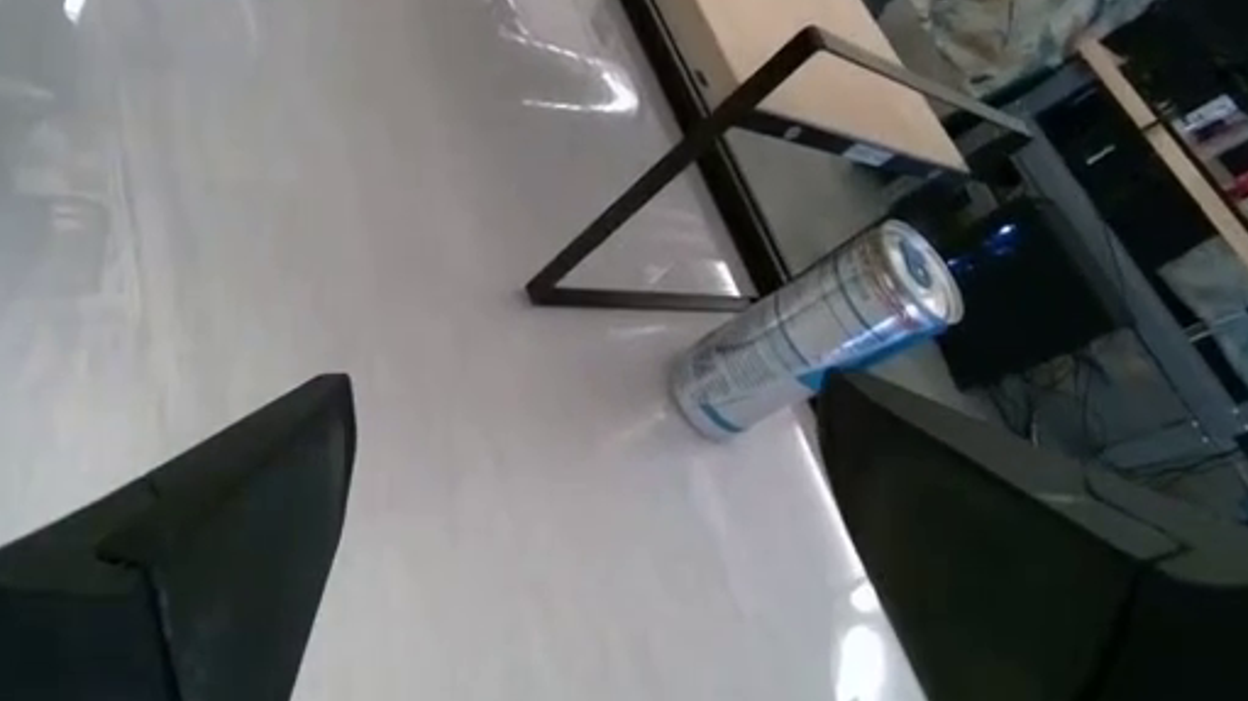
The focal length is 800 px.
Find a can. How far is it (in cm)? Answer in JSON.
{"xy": [873, 301], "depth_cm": 33.2}
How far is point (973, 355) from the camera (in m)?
2.642
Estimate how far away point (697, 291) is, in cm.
46.9
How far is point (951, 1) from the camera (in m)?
3.900
